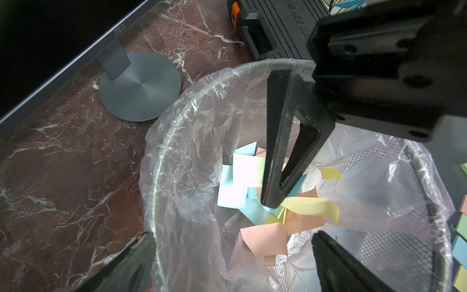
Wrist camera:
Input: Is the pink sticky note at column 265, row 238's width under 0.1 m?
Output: yes
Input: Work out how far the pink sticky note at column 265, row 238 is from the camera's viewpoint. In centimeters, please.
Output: Looks like 25.9 cm.
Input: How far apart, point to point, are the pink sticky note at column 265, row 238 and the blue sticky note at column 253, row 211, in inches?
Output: 1.8 in
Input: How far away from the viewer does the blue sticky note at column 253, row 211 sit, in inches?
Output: 11.5 in from the camera.
